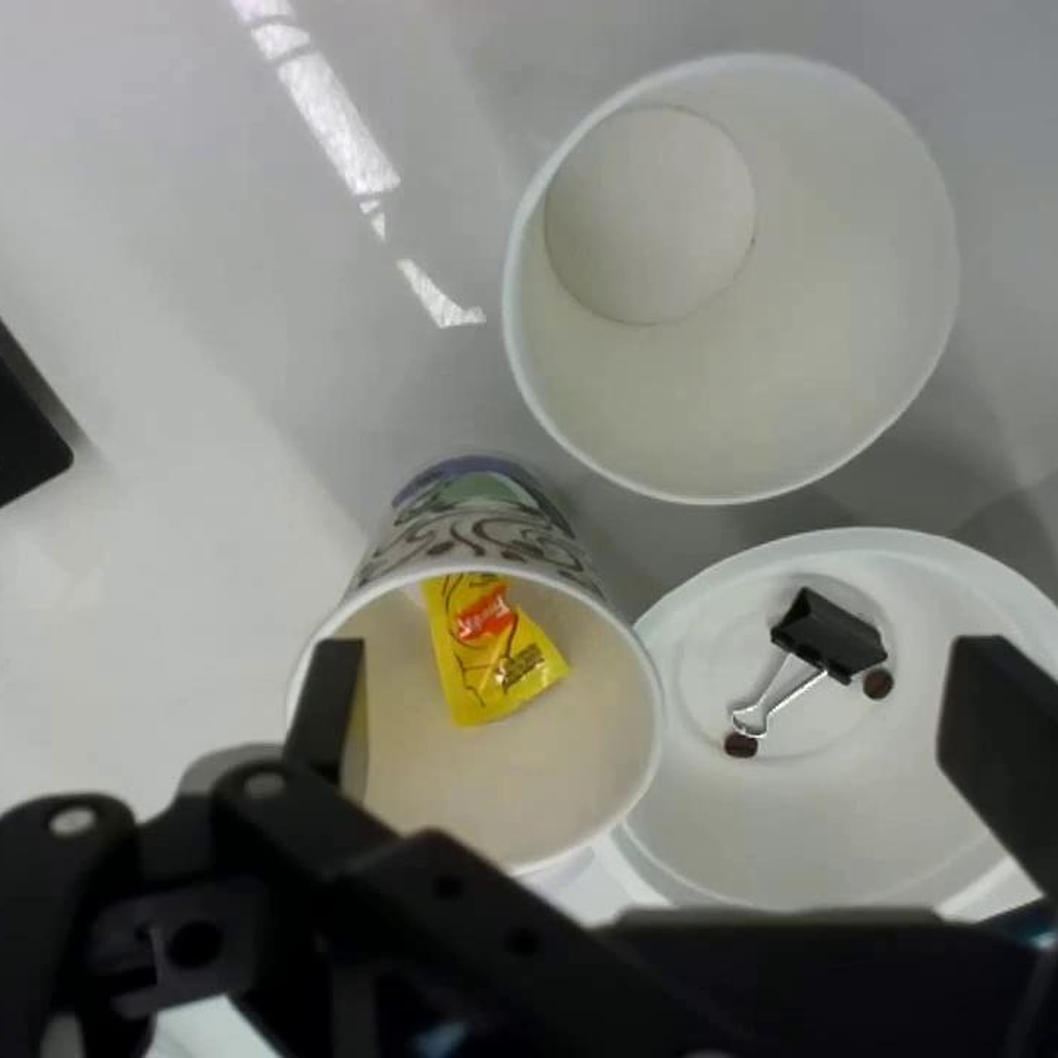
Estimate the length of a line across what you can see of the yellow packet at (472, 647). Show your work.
Real size ≈ 3.1 cm
Edge pixels: (437, 659), (536, 626)
Size in pixels = √((536 − 437)² + (659 − 626)²) = 104 px
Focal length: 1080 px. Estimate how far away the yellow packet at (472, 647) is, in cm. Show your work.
Distance = focal length × real size / size in pixels = 1080 × 3.1 / 104 = 32.2 cm
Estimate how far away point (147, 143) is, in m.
0.304
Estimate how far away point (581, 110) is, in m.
0.298
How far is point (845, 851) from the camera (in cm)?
36.5
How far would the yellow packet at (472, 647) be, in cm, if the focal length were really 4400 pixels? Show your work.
Distance = focal length × real size / size in pixels = 4400 × 3.1 / 104 = 131.2 cm
